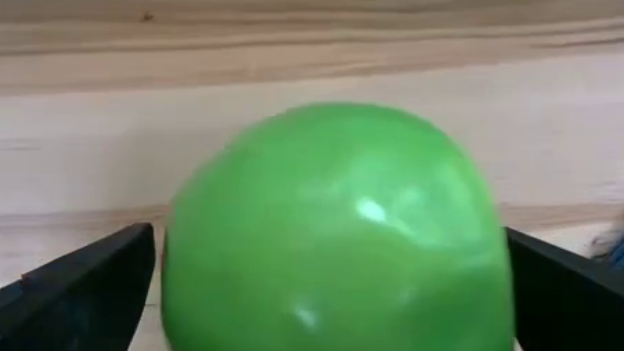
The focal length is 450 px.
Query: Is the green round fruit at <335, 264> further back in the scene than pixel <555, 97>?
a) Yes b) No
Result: b
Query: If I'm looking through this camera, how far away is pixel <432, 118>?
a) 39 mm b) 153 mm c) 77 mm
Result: b
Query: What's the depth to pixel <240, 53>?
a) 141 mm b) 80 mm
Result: a
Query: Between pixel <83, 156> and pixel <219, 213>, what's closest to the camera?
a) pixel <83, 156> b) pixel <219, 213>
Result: b
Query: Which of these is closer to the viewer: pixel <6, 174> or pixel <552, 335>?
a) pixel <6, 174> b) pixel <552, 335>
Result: b
